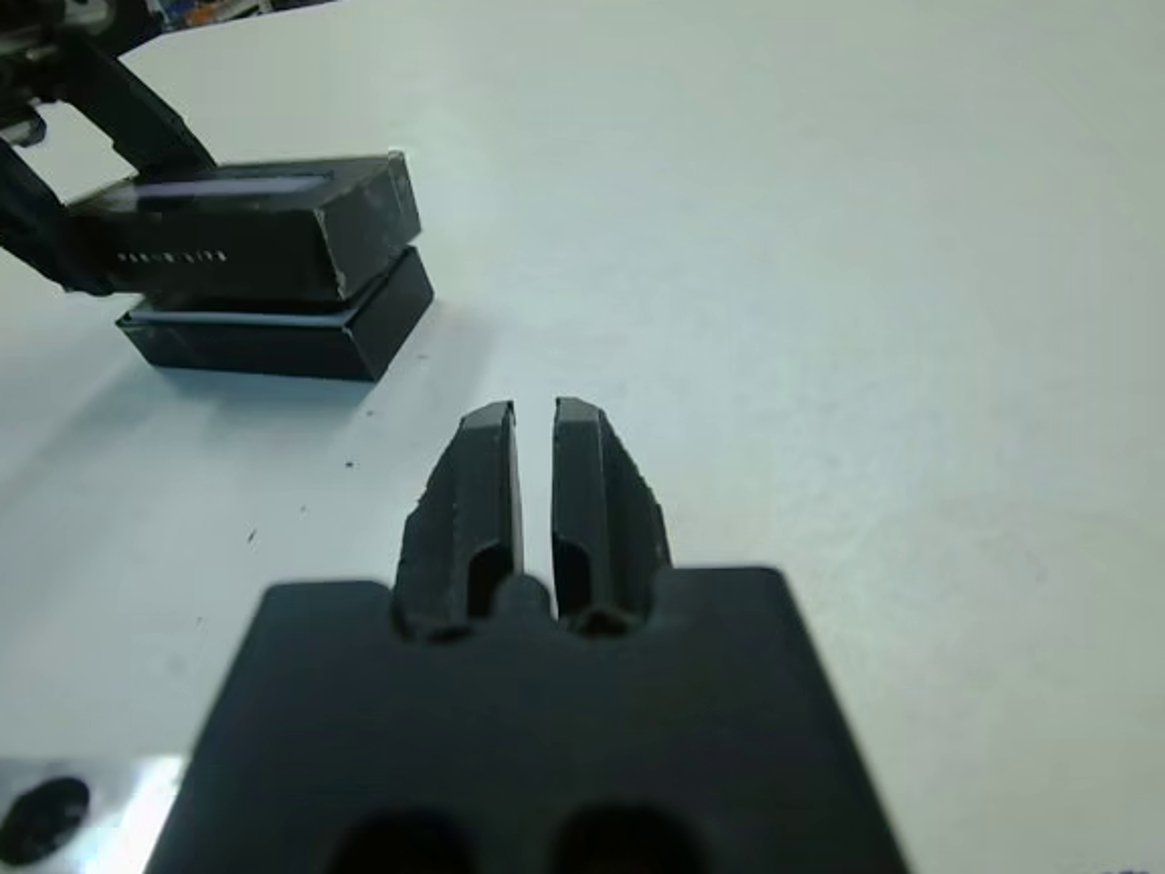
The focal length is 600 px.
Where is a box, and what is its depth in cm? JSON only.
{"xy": [278, 332], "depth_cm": 19.6}
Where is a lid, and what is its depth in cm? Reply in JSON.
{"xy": [257, 225], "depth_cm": 17.4}
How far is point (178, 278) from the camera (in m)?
0.20
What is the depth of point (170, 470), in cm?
19.1
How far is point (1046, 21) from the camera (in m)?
0.29
